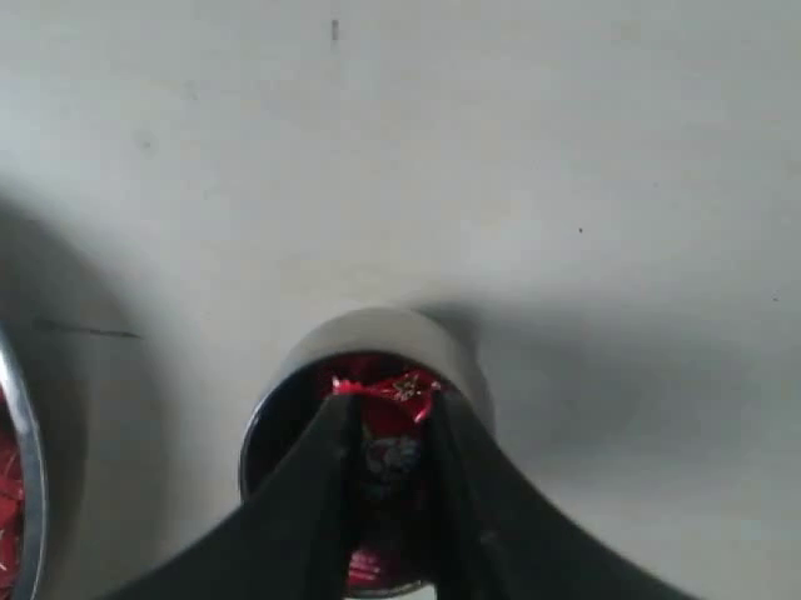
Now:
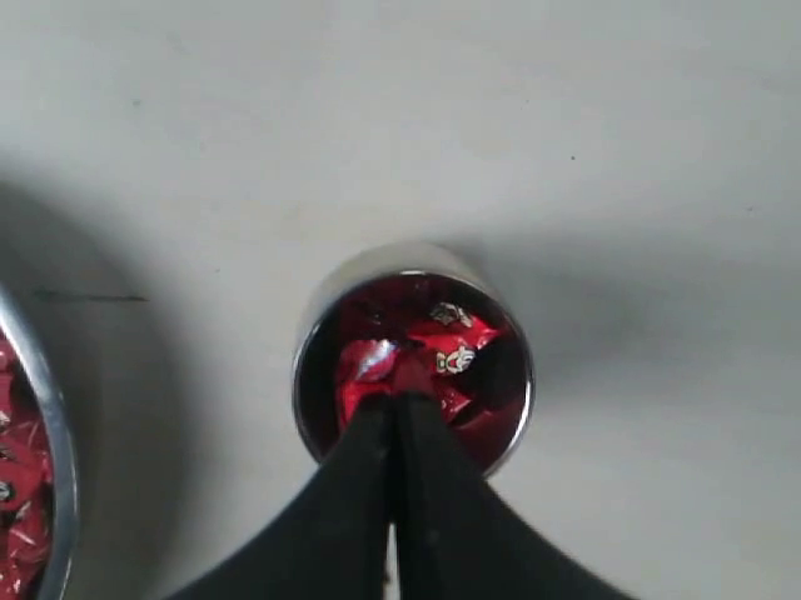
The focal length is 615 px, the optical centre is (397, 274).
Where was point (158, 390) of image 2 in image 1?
[141, 427]
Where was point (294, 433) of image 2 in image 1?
hidden
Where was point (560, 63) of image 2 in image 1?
[571, 132]
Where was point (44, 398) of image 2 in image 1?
[21, 430]
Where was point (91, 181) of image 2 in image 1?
[97, 218]
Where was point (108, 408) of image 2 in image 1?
[93, 439]
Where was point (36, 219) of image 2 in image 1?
[43, 250]
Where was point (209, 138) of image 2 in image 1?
[212, 184]
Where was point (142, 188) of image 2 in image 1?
[143, 228]
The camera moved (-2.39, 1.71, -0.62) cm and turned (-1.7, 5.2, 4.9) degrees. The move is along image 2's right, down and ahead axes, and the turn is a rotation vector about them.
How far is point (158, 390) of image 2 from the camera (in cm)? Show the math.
Same point in image 1: (141, 427)
Lens distortion: small
Corrected for the turn = (141, 427) rotated by (1.7, -5.2, -4.9) degrees = (89, 438)
Parallax in x = 89 - 158 = -69 px
Pixels from centre = 89 - 397 = -308 px
Depth = (focal length * move right - pixels from centre * move ahead) / parallax = (615 * (-2.39) - (-308) * (-0.62)) / (-69) = (-1469.85 - 190.96) / (-69) = -1660.81 / (-69) = 24.1 cm
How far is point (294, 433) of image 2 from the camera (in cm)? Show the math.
Same point in image 1: hidden, so can't triangulate
Depth by eye ≈ 24.7 cm
